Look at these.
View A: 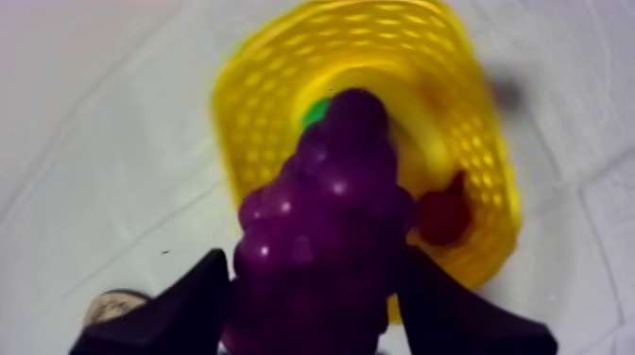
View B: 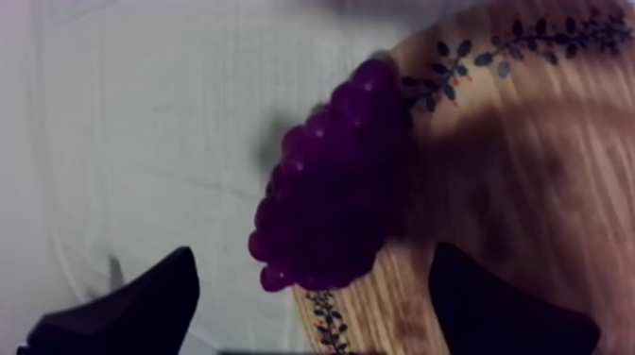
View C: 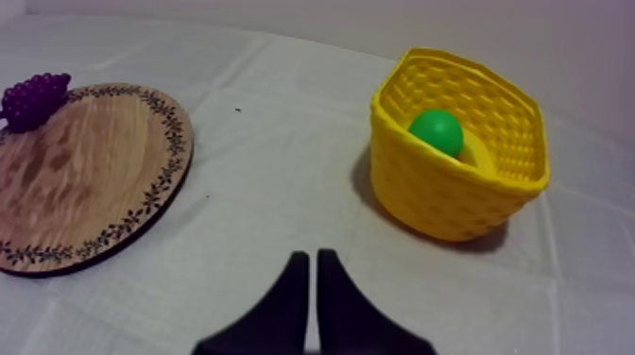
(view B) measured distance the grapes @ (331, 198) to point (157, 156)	201 millimetres
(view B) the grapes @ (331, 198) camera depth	152 millimetres
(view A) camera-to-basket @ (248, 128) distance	271 millimetres
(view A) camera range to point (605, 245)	266 millimetres
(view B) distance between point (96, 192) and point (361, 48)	362 millimetres
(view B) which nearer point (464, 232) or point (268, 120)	point (464, 232)
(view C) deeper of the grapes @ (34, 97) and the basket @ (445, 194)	the grapes
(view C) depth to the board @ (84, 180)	331 millimetres
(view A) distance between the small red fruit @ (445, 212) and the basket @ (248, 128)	164 millimetres
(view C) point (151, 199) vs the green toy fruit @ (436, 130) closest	point (151, 199)
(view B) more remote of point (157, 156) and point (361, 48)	point (157, 156)
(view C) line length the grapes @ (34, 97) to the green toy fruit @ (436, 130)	508 millimetres
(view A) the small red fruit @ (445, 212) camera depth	274 millimetres
